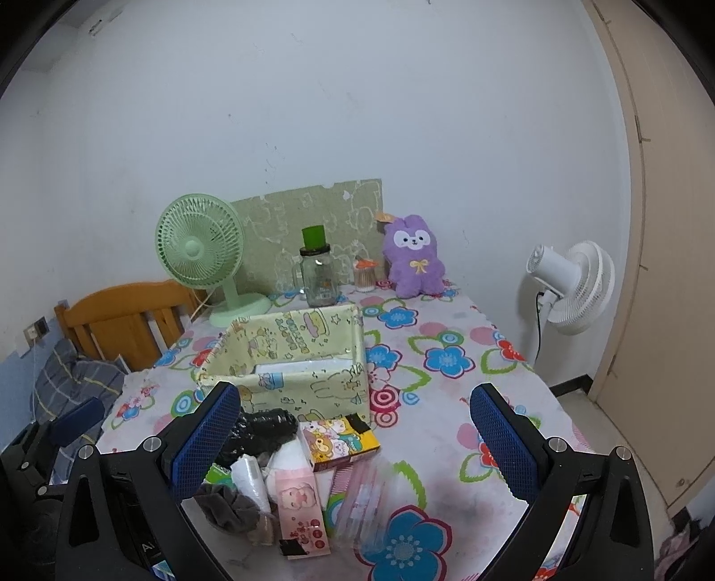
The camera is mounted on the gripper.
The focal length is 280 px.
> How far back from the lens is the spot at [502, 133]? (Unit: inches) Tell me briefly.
Seen from the camera, the spot at [502, 133] lies at a depth of 23.6 inches.
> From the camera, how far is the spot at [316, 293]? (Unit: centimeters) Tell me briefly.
From the viewpoint of this photo, the spot at [316, 293] is 62.2 centimeters away.
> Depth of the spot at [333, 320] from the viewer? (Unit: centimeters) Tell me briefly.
The spot at [333, 320] lies at roughly 40.2 centimeters from the camera.
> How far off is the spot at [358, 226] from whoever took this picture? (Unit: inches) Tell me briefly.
In camera coordinates, the spot at [358, 226] has a depth of 28.0 inches.
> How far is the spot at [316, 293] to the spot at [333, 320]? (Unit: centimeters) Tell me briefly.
Straight-line distance, the spot at [316, 293] to the spot at [333, 320]: 23.2 centimeters.
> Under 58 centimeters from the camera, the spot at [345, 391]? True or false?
true
